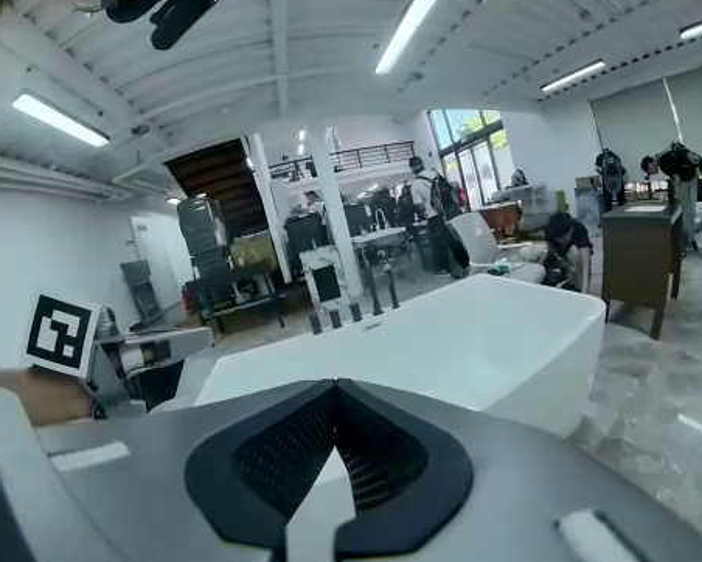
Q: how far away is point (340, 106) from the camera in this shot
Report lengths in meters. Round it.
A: roughly 2.84 meters
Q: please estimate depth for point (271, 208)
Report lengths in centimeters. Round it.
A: roughly 321 centimeters
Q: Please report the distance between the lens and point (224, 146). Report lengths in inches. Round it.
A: roughly 118 inches
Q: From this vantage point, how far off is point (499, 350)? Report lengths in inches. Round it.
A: roughly 25 inches
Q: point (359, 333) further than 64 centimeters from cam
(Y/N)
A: Y
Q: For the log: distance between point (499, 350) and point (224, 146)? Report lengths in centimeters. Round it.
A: roughly 405 centimeters
